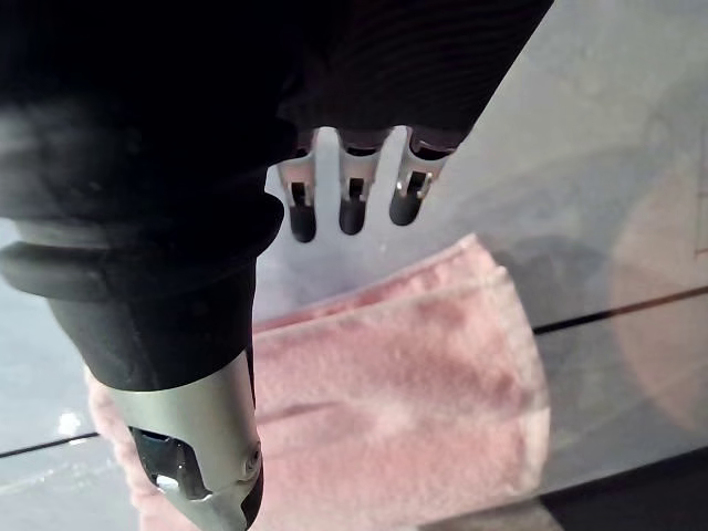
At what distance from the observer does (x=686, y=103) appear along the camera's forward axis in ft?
1.023

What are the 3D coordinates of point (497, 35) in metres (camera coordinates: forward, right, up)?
(0.064, 0.029, 0.047)

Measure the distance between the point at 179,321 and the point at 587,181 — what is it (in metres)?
0.392

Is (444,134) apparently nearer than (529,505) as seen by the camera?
Yes

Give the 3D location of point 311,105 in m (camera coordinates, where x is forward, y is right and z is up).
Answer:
(0.071, -0.007, 0.037)

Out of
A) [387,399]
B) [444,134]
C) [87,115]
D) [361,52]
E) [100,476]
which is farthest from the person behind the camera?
[100,476]

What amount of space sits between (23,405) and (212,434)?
0.456 m

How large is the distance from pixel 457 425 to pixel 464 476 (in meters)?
0.042

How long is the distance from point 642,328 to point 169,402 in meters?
0.474

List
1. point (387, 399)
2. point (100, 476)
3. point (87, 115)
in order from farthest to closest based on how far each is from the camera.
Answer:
point (100, 476), point (387, 399), point (87, 115)

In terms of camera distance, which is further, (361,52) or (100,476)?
(100,476)

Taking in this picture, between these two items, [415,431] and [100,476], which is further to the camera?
[100,476]

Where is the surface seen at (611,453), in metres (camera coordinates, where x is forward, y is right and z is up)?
(0.412, 0.329, -0.215)

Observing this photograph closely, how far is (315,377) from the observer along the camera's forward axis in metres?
0.298

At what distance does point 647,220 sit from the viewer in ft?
1.112

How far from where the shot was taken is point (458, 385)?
298 millimetres

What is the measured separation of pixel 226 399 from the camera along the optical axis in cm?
7.6

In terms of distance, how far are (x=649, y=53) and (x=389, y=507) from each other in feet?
1.556

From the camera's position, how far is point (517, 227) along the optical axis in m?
0.336

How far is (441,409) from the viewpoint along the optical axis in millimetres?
297

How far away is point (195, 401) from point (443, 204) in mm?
303

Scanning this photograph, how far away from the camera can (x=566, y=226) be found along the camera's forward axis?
13.30 inches

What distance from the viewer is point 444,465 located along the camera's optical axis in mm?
296
